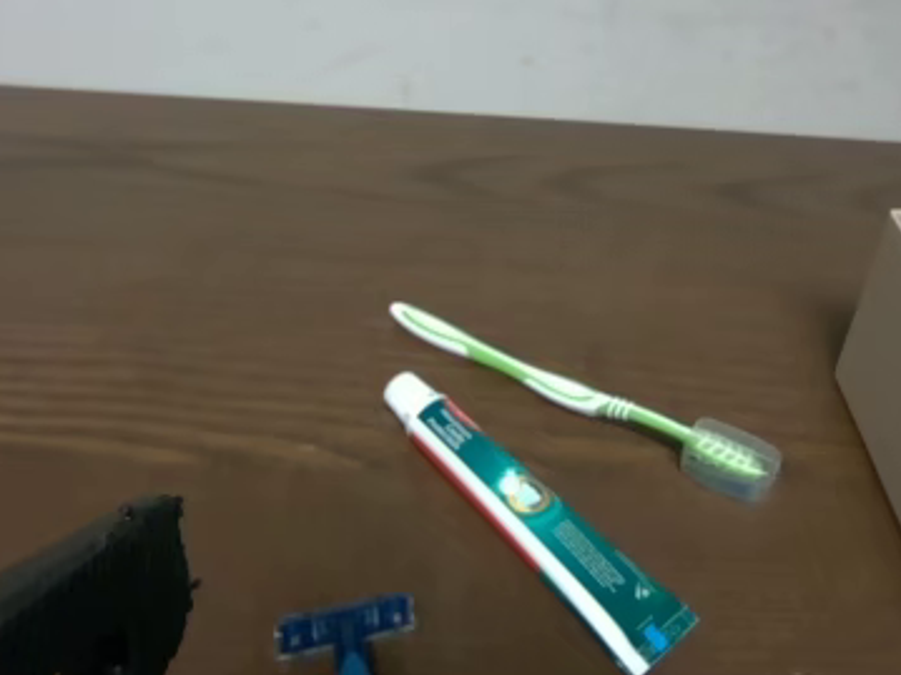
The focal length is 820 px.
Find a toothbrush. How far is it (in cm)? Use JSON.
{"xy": [731, 457], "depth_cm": 31.7}
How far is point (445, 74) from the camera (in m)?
0.596
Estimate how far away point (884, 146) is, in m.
0.632
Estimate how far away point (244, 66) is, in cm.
58.5
